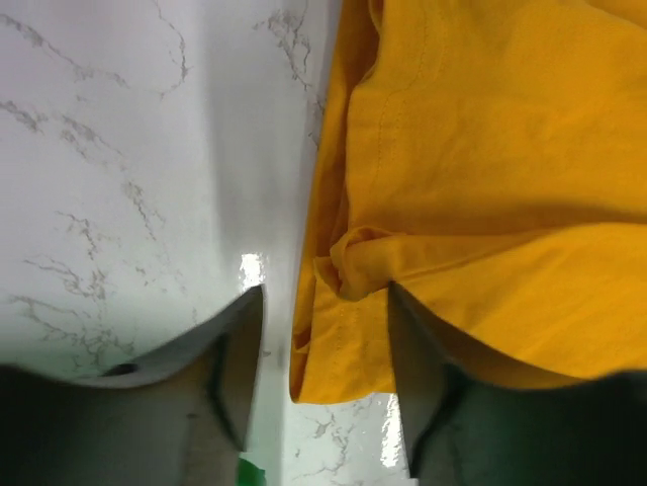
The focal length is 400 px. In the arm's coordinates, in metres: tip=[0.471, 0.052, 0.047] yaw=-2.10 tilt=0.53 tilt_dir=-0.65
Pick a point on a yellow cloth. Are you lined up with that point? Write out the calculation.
Yellow cloth: at (481, 171)
Where the gripper would land: (323, 283)
Gap right in the image ≈ 0.066 m
Gap up in the image ≈ 0.041 m
Image right, in the arm's axes = (cos(yaw), sin(yaw)) = (cos(-2.10), sin(-2.10)) = (-0.505, -0.863)
Image up, in the arm's axes = (-sin(yaw), cos(yaw)) = (0.863, -0.505)
Move = gap right × image right + gap up × image up = 0.066 × (-0.505, -0.863) + 0.041 × (0.863, -0.505) = (0.002, -0.078) m
Goal = tip + move = (0.471, 0.052) + (0.002, -0.078) = (0.473, -0.026) m
Length of the move = √(0.002² + (-0.078)²) = 0.078 m
Lined up (within 0.02 m)? 0.078 ≥ 0.02, so no
